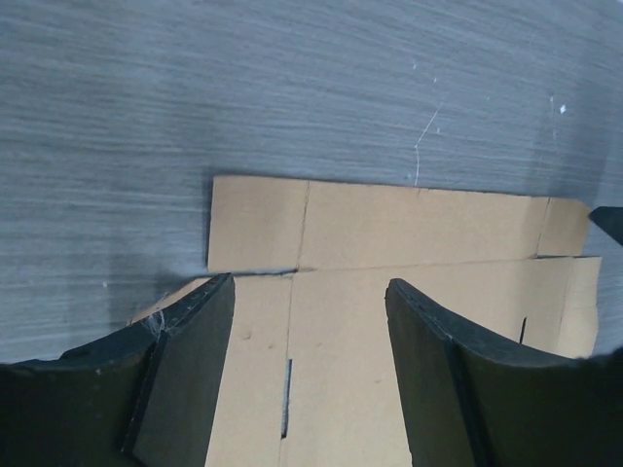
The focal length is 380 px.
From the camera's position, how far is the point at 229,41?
202 millimetres

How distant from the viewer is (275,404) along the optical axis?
0.259 meters

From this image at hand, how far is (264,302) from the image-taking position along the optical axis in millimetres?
240

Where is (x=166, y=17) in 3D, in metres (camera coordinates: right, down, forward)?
(-0.072, -0.107, 0.187)

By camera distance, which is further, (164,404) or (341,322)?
(341,322)

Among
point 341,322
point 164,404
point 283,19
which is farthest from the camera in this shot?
point 341,322

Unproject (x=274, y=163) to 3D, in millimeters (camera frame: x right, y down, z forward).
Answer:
(-22, -42, 227)

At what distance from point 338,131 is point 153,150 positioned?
11.1 centimetres

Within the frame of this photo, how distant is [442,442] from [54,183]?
0.191 m

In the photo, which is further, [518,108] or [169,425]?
[518,108]

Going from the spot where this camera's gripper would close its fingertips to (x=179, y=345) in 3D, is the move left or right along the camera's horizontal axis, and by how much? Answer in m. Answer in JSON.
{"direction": "left", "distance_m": 0.029}

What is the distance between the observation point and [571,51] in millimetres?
334

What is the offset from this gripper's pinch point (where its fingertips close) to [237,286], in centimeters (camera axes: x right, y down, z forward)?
(-4.3, 1.4, 8.0)

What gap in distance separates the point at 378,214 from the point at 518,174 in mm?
153

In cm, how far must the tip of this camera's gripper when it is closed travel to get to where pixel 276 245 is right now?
9.0

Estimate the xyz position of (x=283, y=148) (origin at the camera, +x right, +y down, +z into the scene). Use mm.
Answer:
(-17, -52, 227)

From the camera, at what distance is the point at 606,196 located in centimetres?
40.6

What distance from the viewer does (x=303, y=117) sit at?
0.753ft

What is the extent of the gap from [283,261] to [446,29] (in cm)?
19.8

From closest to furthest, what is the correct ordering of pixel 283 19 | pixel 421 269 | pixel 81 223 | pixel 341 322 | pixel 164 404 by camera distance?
pixel 164 404 < pixel 81 223 < pixel 283 19 < pixel 341 322 < pixel 421 269

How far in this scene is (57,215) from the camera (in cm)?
18.1

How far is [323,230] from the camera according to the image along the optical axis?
251 millimetres

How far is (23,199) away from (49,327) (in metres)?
0.064

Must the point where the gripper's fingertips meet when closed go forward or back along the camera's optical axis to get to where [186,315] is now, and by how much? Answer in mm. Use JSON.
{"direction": "back", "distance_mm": 50}

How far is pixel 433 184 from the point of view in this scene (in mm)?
287

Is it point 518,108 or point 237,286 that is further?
point 518,108

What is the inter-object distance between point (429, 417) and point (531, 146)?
12.44 inches
